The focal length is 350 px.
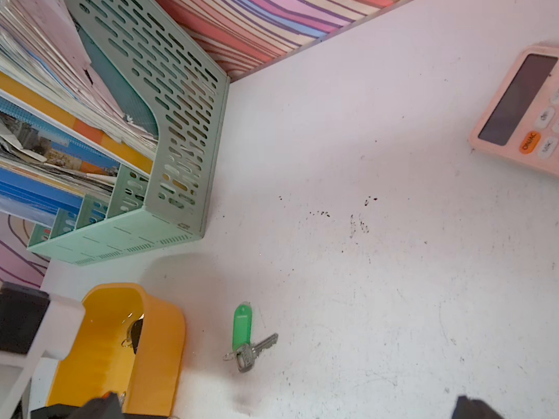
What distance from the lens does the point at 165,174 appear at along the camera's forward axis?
1.415ft

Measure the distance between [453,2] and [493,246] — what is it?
9.79 inches

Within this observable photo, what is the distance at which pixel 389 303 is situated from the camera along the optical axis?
280 millimetres

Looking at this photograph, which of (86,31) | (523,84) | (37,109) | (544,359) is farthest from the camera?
(86,31)

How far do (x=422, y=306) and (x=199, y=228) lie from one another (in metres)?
0.294

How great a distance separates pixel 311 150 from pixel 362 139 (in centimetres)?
6.3

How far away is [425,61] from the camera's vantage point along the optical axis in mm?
351

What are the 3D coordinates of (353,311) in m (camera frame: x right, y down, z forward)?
(0.064, 0.083, 0.297)

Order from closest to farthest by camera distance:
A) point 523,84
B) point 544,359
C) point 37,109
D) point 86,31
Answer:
point 544,359
point 523,84
point 37,109
point 86,31

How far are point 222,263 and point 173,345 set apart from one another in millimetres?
101

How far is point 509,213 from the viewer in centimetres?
25.1

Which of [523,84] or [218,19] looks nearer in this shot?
[523,84]

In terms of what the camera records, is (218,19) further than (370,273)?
Yes

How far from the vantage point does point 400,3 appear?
419 mm

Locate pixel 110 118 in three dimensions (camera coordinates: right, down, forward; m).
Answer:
(-0.185, -0.093, 0.392)

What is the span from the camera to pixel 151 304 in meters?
0.379

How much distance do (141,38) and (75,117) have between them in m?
0.131

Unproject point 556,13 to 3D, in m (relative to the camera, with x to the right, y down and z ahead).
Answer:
(0.231, -0.152, 0.286)

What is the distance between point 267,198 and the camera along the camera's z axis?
41.6 cm

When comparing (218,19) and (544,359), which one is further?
(218,19)

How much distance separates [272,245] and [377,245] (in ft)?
0.397

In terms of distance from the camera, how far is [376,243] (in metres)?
0.308

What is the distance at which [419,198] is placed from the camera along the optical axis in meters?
0.299
